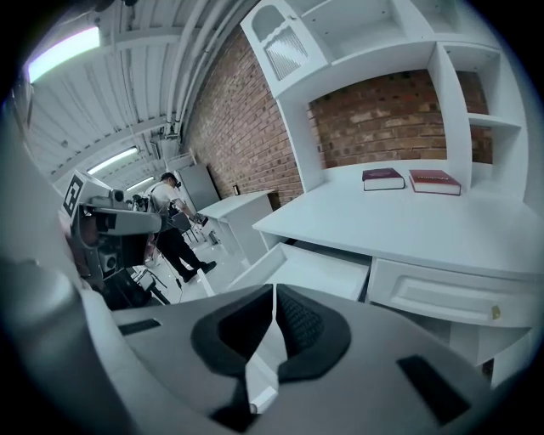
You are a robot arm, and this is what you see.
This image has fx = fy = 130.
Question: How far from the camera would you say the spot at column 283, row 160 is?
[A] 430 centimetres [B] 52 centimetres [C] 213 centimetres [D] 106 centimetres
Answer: D

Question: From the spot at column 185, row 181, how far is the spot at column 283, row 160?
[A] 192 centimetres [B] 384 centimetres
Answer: A

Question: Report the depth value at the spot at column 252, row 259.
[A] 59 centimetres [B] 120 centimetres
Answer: B

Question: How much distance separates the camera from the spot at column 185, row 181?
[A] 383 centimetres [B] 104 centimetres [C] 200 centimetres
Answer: C

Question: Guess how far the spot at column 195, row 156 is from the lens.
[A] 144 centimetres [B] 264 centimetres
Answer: B

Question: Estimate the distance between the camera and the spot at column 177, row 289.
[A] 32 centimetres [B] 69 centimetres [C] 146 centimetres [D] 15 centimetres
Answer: C

